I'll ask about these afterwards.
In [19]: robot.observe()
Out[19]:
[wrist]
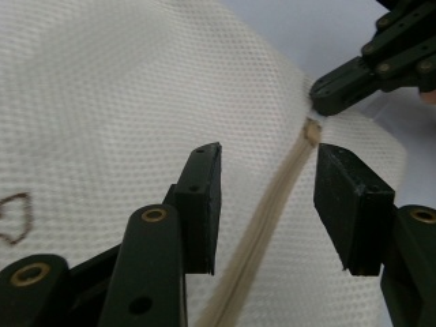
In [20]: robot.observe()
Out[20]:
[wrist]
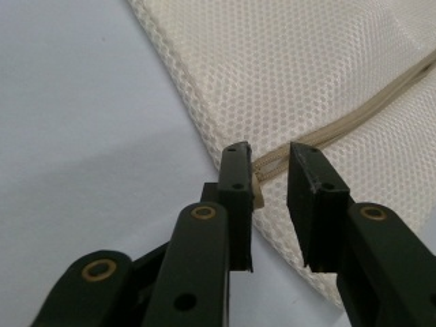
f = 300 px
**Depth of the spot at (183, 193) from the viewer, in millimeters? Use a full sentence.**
The distance from the camera to the spot at (183, 193) is 137 mm.

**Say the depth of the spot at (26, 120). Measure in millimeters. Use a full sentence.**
Relative to the camera, the spot at (26, 120) sits at a depth of 123 mm.

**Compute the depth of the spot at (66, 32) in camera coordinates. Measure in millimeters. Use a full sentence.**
From the lens, the spot at (66, 32) is about 139 mm away.

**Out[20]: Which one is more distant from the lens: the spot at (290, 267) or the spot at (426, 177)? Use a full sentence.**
For the spot at (290, 267) versus the spot at (426, 177), the deeper object is the spot at (426, 177).

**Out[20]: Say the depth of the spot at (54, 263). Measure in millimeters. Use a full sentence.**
From the lens, the spot at (54, 263) is about 114 mm away.

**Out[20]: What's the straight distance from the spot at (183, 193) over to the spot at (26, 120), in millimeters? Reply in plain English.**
Straight-line distance, the spot at (183, 193) to the spot at (26, 120): 69 mm.

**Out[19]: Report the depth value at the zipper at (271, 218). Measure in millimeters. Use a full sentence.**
From where the picture was taken, the zipper at (271, 218) is about 162 mm away.

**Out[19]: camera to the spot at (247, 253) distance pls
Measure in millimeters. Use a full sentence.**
The spot at (247, 253) has a depth from the camera of 150 mm.

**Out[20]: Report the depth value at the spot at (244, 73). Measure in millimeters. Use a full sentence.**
The image puts the spot at (244, 73) at a depth of 162 mm.

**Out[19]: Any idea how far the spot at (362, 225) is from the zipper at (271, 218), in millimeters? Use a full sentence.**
Taking depth into account, the spot at (362, 225) and the zipper at (271, 218) are 91 mm apart.

